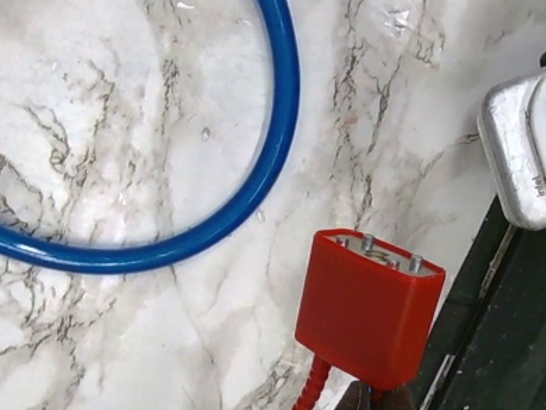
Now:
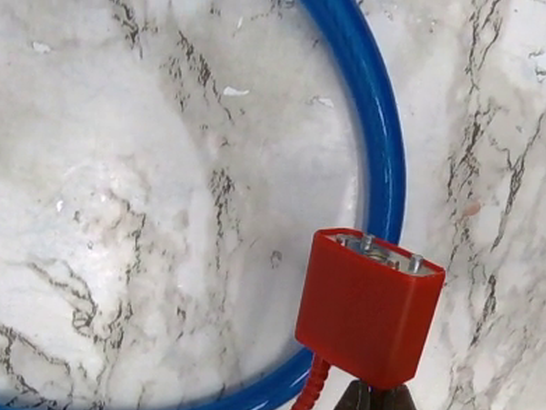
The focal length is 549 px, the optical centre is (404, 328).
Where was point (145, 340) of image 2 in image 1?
[102, 183]
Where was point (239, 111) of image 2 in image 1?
[187, 19]
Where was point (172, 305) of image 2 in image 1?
[125, 158]
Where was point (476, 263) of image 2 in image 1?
[356, 163]
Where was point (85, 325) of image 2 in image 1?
[59, 163]
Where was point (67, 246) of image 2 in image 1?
[55, 98]
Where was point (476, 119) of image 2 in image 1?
[353, 52]
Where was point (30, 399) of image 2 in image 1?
[8, 218]
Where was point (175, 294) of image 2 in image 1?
[129, 149]
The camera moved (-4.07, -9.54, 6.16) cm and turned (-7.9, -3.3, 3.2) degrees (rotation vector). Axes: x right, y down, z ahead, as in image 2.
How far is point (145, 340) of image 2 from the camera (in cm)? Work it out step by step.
Same point in image 1: (102, 183)
Lens distortion: small
Without the rotation = (102, 183) rotated by (7.9, 3.3, -3.2) degrees = (120, 121)
Disparity in y = 121 - 340 = -219 px
Pixels from centre = 121 - 328 = -207 px
Depth = (focal length · move down - pixels from centre · move ahead) / disparity = (549 · (-9.54) - (-207) · 6.16) / (-219) = (-5237.46 - (-1275.12)) / (-219) = -3962.34 / (-219) = 18.1 cm
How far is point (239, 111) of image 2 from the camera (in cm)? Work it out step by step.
Same point in image 1: (187, 19)
Lens distortion: small
Without the rotation = (187, 19) rotated by (7.9, 3.3, -3.2) degrees = (185, -68)
Disparity in y = -68 - 111 = -179 px
Pixels from centre = -68 - 328 = -396 px
Depth = (focal length · move down - pixels from centre · move ahead) / disparity = (549 · (-9.54) - (-396) · 6.16) / (-179) = (-5237.46 - (-2439.36)) / (-179) = -2798.1 / (-179) = 15.6 cm
